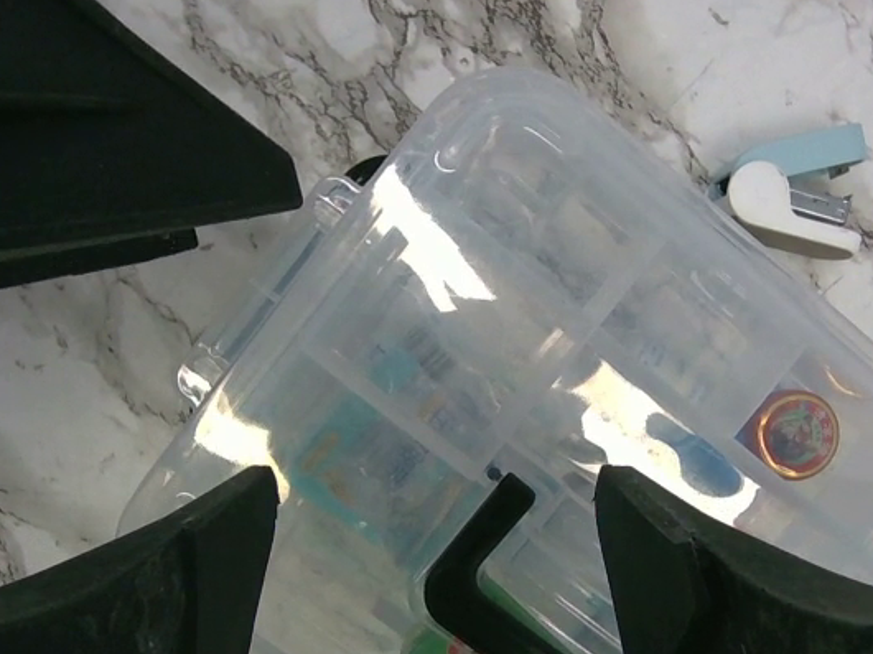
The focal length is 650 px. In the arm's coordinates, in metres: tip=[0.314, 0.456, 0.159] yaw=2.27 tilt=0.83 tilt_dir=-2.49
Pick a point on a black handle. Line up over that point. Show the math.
Black handle: at (457, 603)
Where the gripper would land: (435, 470)
Gap right in the image: about 0.005 m
Gap up in the image: about -0.033 m
Image right, in the arm's axes = (cos(yaw), sin(yaw)) = (cos(2.27), sin(2.27)) = (-0.644, 0.765)
Image up, in the arm's axes = (-sin(yaw), cos(yaw)) = (-0.765, -0.644)
Move = gap right * image right + gap up * image up = 0.005 * (-0.644, 0.765) + (-0.033) * (-0.765, -0.644) = (0.022, 0.025) m
Goal = tip + move = (0.314, 0.456) + (0.022, 0.025) = (0.336, 0.481) m
Length of the move = sqrt(0.022^2 + 0.025^2) = 0.033 m
Already lined up (within 0.02 m)? 0.033 >= 0.02, so no
